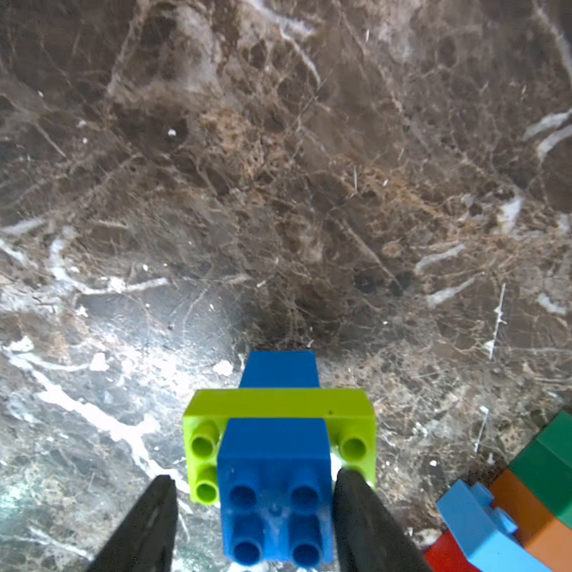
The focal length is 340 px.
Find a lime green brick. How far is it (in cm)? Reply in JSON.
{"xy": [340, 405], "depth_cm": 11.2}
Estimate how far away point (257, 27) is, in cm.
14.0
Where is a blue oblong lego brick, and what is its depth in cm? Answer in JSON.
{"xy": [494, 552], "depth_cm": 15.0}
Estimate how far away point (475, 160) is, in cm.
14.8
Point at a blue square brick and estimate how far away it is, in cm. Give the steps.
Pixel: (273, 454)
Opposite edges: (219, 494), (331, 491)
Span in pixels = √((331 − 219)² + (494 − 491)²) = 112 px
Real span ≈ 3.0 cm
Distance = focal length × real span ÷ span in pixels = 340 × 3.0 ÷ 112 = 9.1 cm
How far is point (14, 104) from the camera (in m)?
0.148
